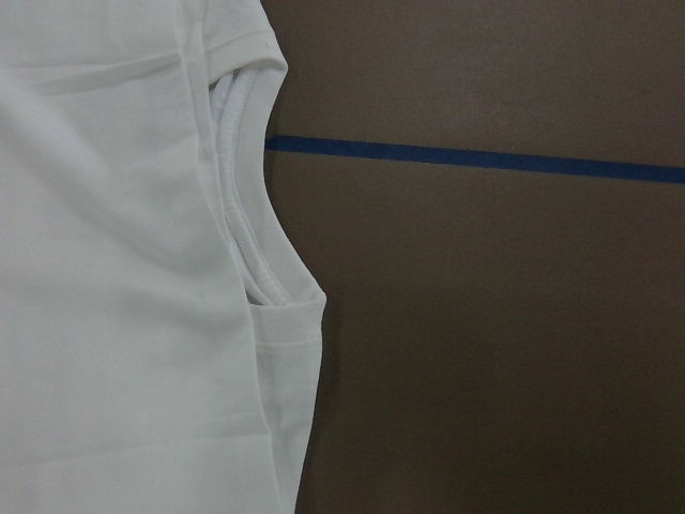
what depth is the spot at pixel (280, 43) at
[mm] Just the number.

313

Depth reading at the spot at pixel (356, 196) (mm)? Just the number.

292

ok so the spot at pixel (199, 483) and the spot at pixel (366, 25), which one is further away from the camera in this shot

spot at pixel (366, 25)

What's the distance from my viewpoint to the spot at pixel (187, 480) (mm)? Just the number.

260

At what distance from the camera does the spot at pixel (55, 346) appear (mm)? Just the number.

273

If you measured straight from the spot at pixel (356, 196) to the spot at pixel (366, 25) with a ruler, what would you get (mm)? Just the number.

113

